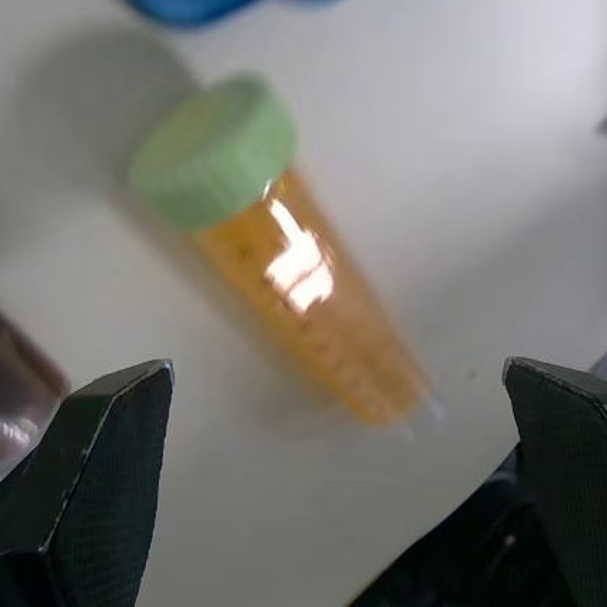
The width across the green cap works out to 1.2 inches.
